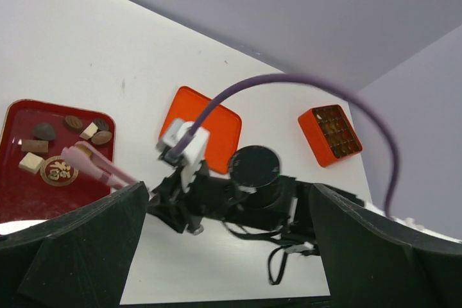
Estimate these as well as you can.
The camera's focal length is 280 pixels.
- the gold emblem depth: 47.1cm
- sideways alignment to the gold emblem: Left: 30.4cm
